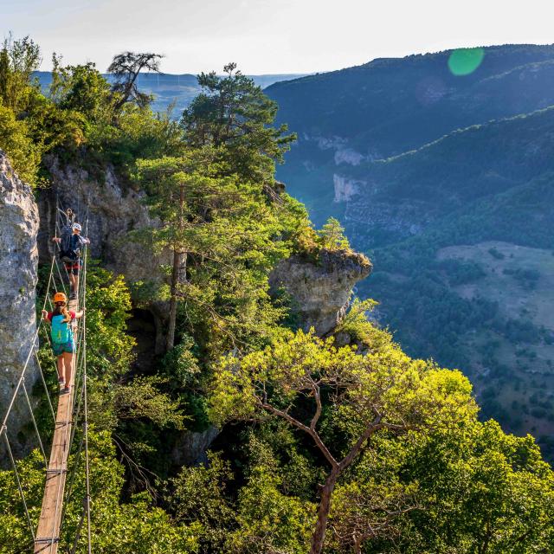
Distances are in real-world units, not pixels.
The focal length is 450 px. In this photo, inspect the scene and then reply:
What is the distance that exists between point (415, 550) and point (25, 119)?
1978cm

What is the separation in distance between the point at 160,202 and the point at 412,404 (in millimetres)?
11273

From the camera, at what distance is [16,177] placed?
490 inches

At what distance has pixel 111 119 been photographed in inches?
960

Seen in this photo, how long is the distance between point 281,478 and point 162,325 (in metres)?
8.62

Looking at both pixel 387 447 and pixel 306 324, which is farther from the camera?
pixel 306 324

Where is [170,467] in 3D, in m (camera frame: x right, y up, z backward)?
(-4.59, -8.23, -19.66)

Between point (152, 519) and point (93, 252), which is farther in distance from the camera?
point (93, 252)

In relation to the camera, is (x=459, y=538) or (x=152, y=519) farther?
(x=459, y=538)

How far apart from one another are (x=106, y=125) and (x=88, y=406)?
14.2 metres

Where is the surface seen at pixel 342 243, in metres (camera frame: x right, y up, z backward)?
(4.58, 2.33, -31.78)

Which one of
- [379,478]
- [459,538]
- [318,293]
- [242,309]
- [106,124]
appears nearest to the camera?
[459,538]

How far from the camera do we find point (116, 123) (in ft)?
81.7

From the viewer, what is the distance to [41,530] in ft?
24.6

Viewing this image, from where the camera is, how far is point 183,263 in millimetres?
19531

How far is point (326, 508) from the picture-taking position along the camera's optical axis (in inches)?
451

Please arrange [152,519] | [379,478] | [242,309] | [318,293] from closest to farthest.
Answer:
1. [152,519]
2. [379,478]
3. [242,309]
4. [318,293]

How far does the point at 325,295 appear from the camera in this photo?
3058 cm

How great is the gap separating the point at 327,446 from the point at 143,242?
43.7ft

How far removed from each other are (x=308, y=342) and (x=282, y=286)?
51.3 feet

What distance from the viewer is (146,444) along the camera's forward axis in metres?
17.3

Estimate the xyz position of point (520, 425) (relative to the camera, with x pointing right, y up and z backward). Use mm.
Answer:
(39987, -24362, -74500)

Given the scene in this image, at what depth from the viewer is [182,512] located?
47.6ft
